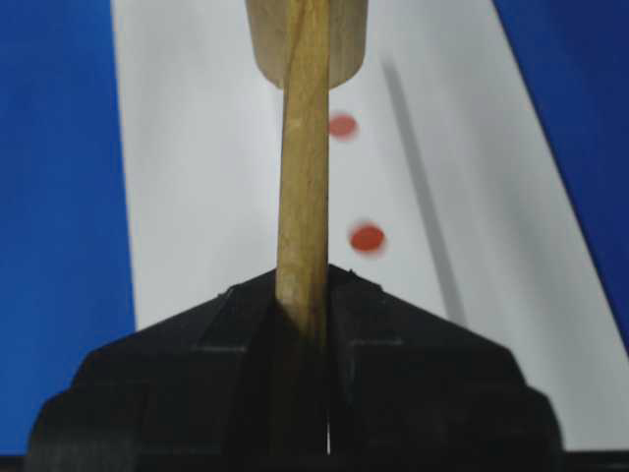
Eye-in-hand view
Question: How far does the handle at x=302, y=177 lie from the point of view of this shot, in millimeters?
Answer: 124 millimeters

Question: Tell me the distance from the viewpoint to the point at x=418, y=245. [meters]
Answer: 0.302 meters

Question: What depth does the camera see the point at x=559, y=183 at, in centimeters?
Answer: 33.6 centimeters

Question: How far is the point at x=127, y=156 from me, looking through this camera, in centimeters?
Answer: 33.5 centimeters

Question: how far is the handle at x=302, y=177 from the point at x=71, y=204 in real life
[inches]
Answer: 9.3 inches

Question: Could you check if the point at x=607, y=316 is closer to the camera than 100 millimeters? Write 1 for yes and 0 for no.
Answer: 0

